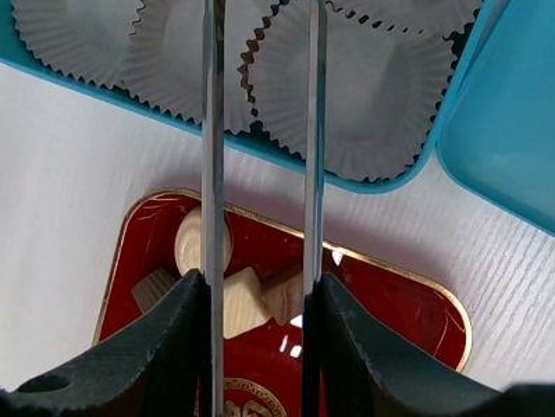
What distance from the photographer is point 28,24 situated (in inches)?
9.09

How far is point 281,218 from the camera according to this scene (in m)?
0.258

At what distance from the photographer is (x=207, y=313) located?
128 millimetres

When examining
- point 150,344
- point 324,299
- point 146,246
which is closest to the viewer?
point 150,344

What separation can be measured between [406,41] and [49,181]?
188mm

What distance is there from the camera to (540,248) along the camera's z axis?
0.239m

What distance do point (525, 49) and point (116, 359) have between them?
20.5cm

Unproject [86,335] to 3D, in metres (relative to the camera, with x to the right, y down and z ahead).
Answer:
(-0.105, 0.070, 0.296)

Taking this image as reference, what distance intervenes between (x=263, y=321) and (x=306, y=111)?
9.9 centimetres

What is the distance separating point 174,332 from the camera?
0.097 meters

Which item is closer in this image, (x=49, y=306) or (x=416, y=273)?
(x=416, y=273)

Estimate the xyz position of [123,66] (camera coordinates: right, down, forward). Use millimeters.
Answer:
(-63, -58, 220)

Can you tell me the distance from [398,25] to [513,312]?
138mm

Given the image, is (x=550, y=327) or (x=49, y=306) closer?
(x=550, y=327)

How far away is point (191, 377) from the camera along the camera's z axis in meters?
0.105

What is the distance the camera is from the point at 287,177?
254 millimetres

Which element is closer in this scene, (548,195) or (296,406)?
(548,195)

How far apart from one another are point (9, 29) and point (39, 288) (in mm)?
139

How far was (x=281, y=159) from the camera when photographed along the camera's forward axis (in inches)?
7.92

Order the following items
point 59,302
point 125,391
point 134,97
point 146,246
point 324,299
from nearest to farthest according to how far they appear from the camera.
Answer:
point 125,391 → point 324,299 → point 134,97 → point 146,246 → point 59,302

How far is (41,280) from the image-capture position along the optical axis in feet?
0.961

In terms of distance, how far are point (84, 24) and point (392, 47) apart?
0.140m

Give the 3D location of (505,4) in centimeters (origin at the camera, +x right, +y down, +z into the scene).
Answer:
(9.1, -8.2, 21.9)
